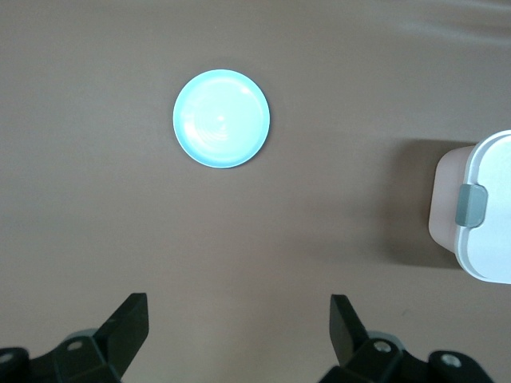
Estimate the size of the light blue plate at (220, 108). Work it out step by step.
True size ≈ 18.7 cm
Edge pixels: (221, 69), (221, 167)
Size in pixels = 167 − 69 = 98 px
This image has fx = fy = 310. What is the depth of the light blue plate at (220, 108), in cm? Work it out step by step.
Distance from the camera = focal length × true size ÷ size in pixels = 310 × 18.7 ÷ 98 = 59.2 cm
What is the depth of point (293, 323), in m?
0.655
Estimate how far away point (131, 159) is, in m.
0.620
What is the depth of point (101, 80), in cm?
60.4
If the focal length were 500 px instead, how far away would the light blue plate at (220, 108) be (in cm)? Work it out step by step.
Distance from the camera = focal length × true size ÷ size in pixels = 500 × 18.7 ÷ 98 = 95.4 cm
